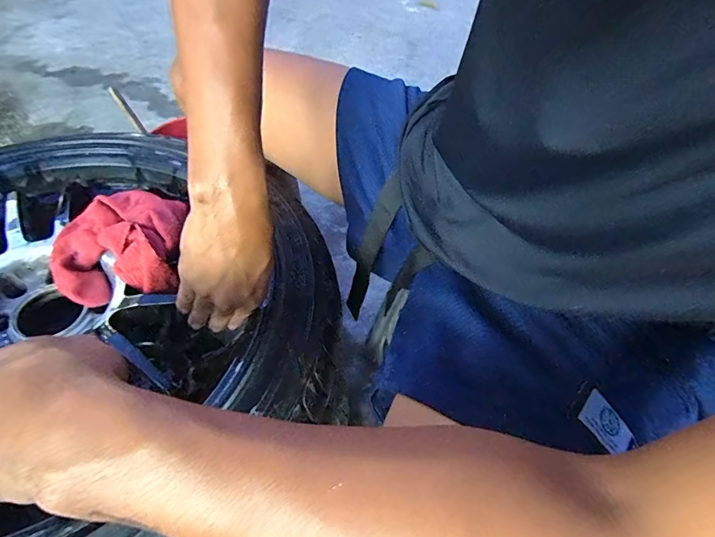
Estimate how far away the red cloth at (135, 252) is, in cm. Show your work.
Opposite edges: (49, 256), (178, 255)
Real size: about 14.1 cm
Size in pixels = sqrt((178 - 49)^2 + (256 - 255)^2) = 129 px
Focal length: about 410 px
Depth = focal length * real size / size in pixels = 410 * 14.1 / 129 = 44.8 cm
